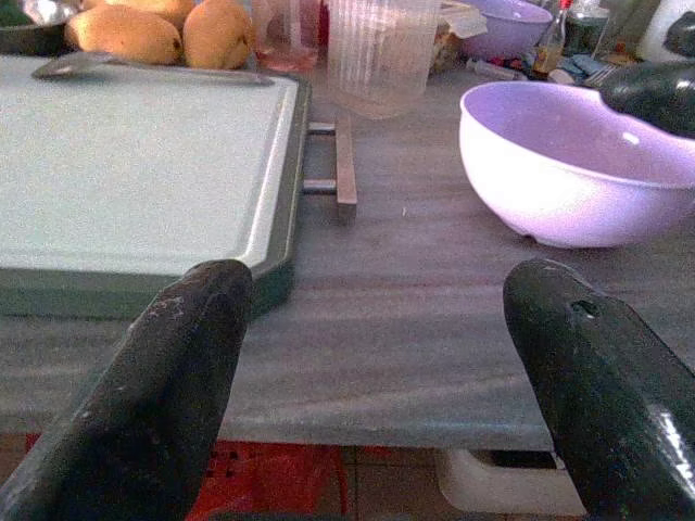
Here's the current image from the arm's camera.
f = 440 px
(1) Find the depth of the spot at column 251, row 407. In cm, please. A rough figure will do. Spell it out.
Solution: fifteen centimetres
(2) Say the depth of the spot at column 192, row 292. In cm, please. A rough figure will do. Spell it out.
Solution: eight centimetres
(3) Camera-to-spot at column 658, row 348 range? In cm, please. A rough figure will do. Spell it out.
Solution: six centimetres
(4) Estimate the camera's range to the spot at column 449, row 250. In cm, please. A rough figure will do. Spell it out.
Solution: twenty-three centimetres
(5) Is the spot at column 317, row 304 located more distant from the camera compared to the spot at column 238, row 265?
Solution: yes
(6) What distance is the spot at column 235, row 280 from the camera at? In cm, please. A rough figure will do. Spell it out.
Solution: nine centimetres
